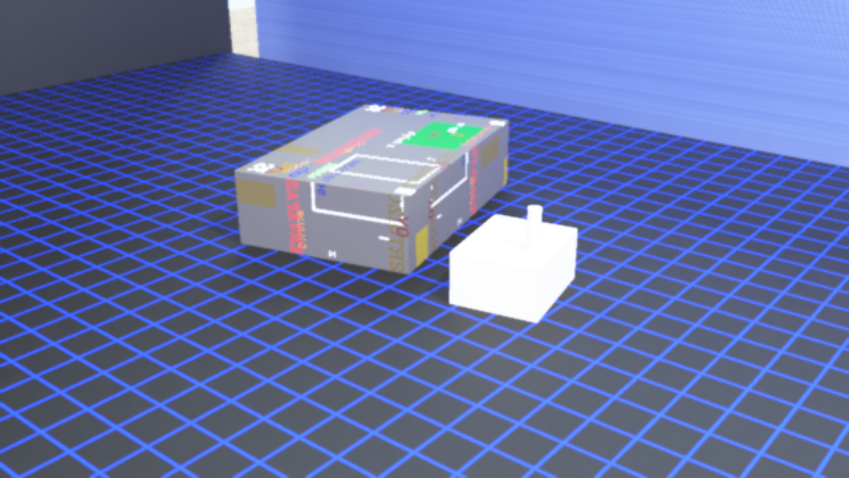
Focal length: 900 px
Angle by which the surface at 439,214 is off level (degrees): 90°
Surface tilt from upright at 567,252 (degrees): 1°
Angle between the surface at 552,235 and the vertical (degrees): 90°
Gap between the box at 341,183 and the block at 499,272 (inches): 2 in
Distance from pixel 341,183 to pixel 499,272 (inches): 6 in
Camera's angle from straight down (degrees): 67°
